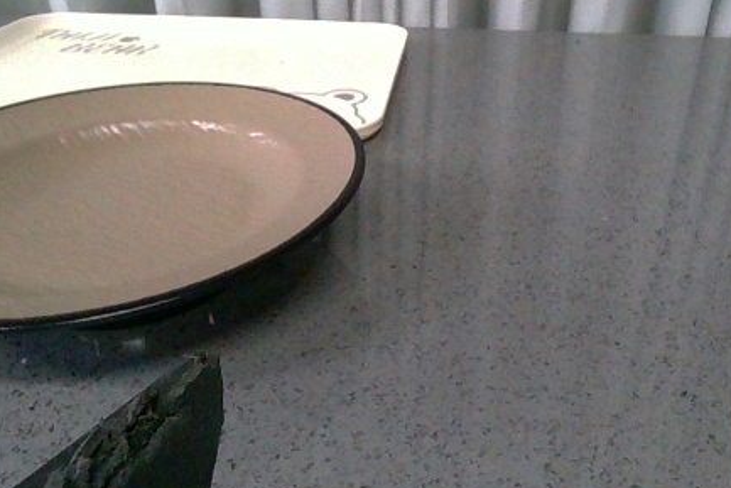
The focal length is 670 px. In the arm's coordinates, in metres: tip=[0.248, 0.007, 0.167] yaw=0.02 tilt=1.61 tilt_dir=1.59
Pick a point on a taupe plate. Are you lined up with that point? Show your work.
Taupe plate: at (90, 206)
Spot straight below the gripper: below the picture
Error right in the picture ≈ -0.177 m
Error up in the picture ≈ 0.219 m
Picture right, in the arm's axes = (cos(yaw), sin(yaw)) = (cos(0.02), sin(0.02)) = (1.000, 0.020)
Picture up, in the arm's axes = (-sin(yaw), cos(yaw)) = (-0.020, 1.000)
Move = error right * picture right + error up * picture up = -0.177 * (1.000, 0.020) + 0.219 * (-0.020, 1.000) = (-0.181, 0.215) m
New position = tip + move = (0.248, 0.007) + (-0.181, 0.215) = (0.067, 0.222) m
Distance to move = sqrt((-0.181)^2 + 0.215^2) = 0.281 m
Lined up (within 0.02 m)? 0.281 >= 0.02, so no
